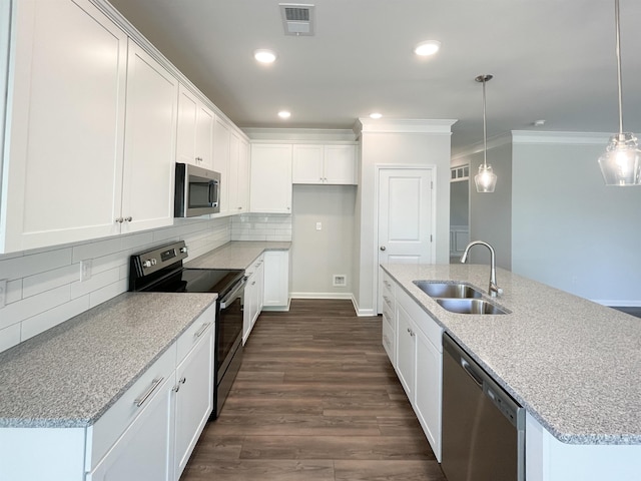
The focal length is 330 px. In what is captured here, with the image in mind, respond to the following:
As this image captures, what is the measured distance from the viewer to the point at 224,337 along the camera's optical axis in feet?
7.30

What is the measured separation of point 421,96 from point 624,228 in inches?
166

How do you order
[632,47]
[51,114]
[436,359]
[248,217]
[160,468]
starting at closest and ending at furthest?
[51,114]
[160,468]
[436,359]
[632,47]
[248,217]

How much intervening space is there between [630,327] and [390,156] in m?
3.15

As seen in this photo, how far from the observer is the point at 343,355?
124 inches

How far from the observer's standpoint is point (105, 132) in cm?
140

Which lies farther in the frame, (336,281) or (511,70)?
(336,281)

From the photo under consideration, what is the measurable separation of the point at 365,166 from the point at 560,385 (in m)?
3.53

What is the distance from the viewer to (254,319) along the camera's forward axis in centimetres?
372

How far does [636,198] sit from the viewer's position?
5000mm

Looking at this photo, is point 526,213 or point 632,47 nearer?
point 632,47

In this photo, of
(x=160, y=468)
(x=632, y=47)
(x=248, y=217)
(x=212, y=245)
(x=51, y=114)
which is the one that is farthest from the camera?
(x=248, y=217)

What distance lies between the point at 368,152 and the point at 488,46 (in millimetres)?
1995

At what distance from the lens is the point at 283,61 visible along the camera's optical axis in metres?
2.62

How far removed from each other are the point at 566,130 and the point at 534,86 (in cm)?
227

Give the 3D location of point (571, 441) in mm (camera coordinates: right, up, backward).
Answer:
(617, -494, -802)

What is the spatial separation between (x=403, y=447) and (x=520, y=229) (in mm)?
4226

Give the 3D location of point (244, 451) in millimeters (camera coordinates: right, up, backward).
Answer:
(-436, -1215, -1880)

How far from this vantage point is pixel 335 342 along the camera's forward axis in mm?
3469

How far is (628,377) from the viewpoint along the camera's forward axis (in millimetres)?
1064

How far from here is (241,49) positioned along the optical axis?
2.44 m

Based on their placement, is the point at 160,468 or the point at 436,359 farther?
the point at 436,359

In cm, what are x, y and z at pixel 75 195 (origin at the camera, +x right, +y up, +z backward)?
(-92, 17, -122)
